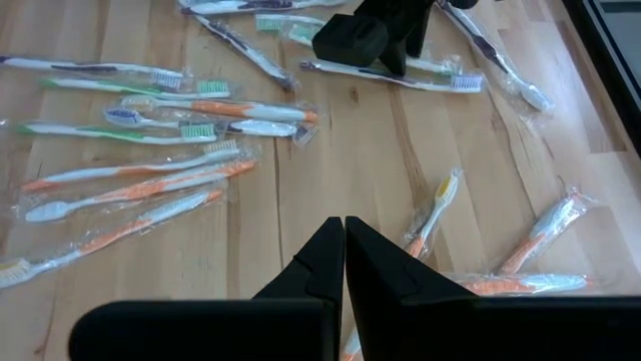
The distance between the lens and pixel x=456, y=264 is 27 cm.
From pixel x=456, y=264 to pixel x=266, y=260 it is 16 cm.
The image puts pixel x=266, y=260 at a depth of 27 cm.
